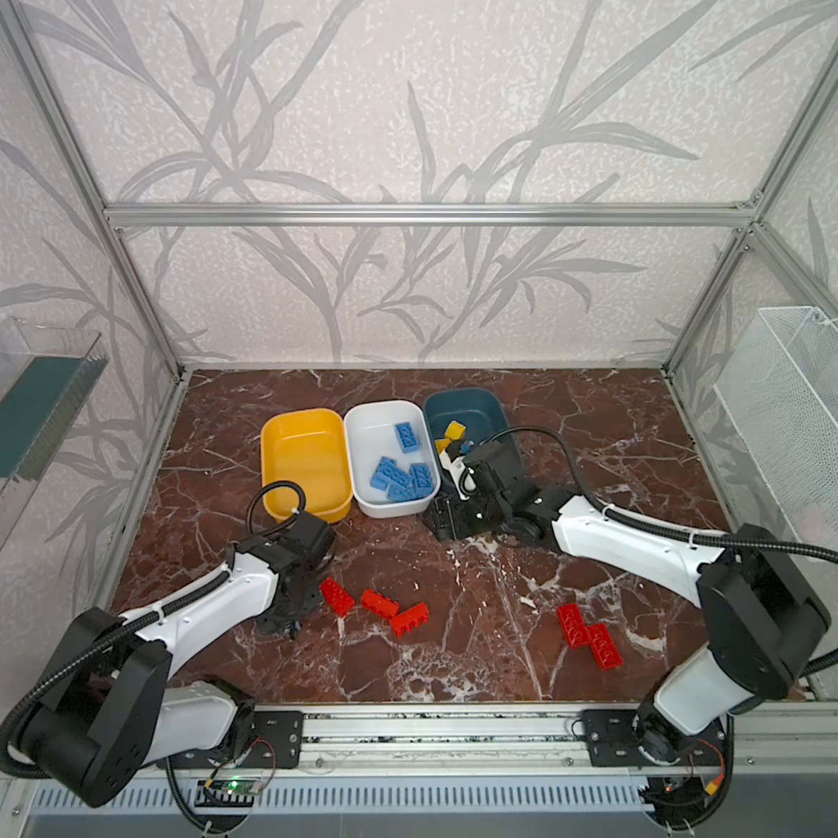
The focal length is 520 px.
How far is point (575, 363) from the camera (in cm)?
126.7
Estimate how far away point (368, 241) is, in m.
1.026
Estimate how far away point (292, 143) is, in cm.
88.4
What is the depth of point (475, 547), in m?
0.945
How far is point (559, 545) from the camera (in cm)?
62.7
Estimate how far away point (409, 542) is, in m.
0.954
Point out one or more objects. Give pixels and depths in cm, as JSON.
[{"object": "blue brick right group", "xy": [406, 434], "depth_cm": 107.4}, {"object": "blue brick", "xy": [388, 472], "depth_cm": 99.2}, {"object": "blue brick", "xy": [395, 493], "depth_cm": 100.4}, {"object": "blue brick by white bin", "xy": [421, 474], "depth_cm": 100.9}, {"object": "white plastic bin", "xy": [371, 434], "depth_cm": 109.4}, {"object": "green circuit board", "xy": [241, 786], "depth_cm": 71.6}]
